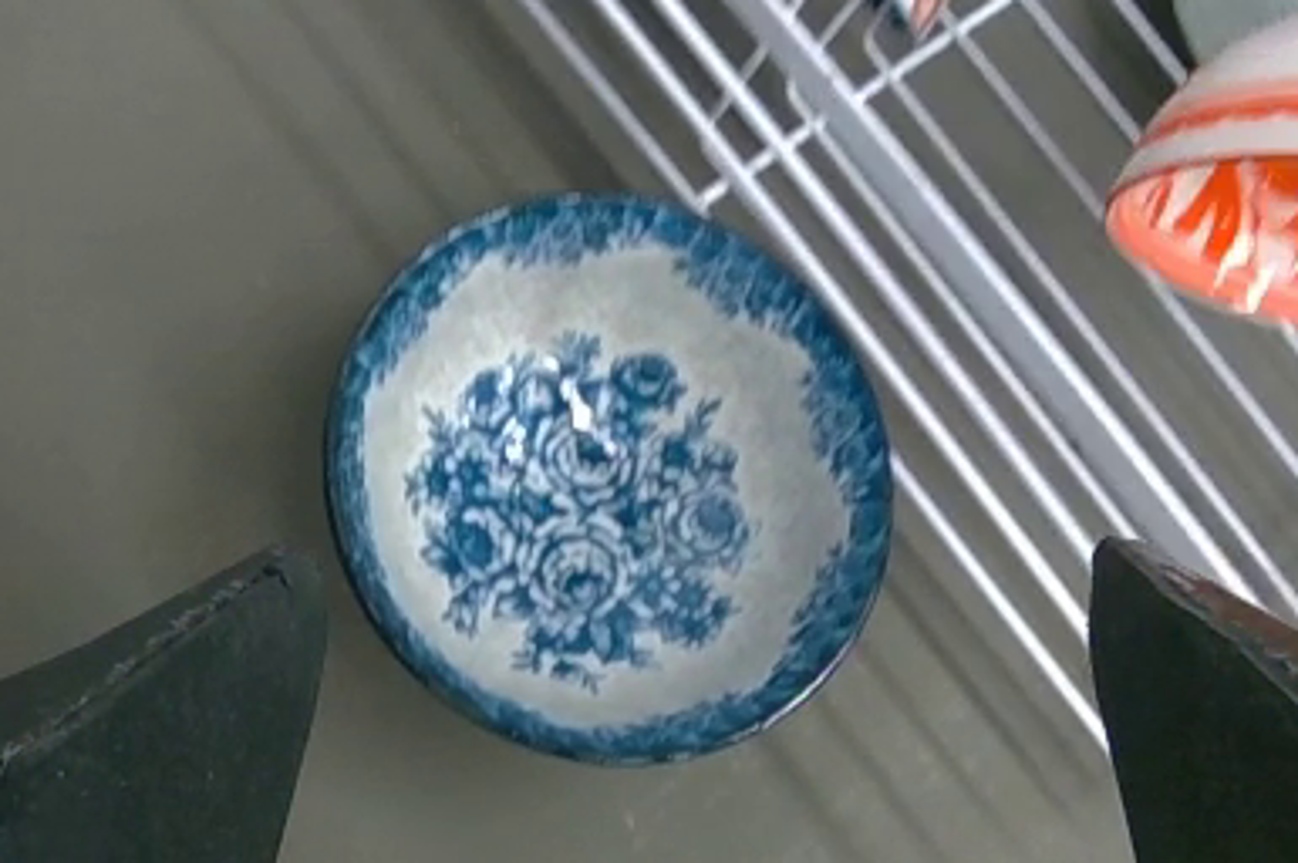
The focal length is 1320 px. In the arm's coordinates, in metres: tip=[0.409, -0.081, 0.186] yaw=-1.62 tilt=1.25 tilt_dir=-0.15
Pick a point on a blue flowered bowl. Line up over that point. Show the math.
Blue flowered bowl: pixel (608, 480)
Where the gripper would land: (531, 710)
Error right in the picture ≈ 0.022 m
Error up in the picture ≈ 0.060 m
Picture right, in the arm's axes = (cos(yaw), sin(yaw)) = (cos(-1.62), sin(-1.62)) = (-0.049, -0.999)
Picture up, in the arm's axes = (-sin(yaw), cos(yaw)) = (0.999, -0.049)
Move = error right · picture right + error up · picture up = 0.022 · (-0.049, -0.999) + 0.060 · (0.999, -0.049) = (0.059, -0.025) m
Target = tip + move = (0.409, -0.081) + (0.059, -0.025) = (0.468, -0.106) m
Length of the move = √(0.059² + (-0.025)²) = 0.064 m
Lined up already (within 0.02 m)? 0.064 ≥ 0.02, so no
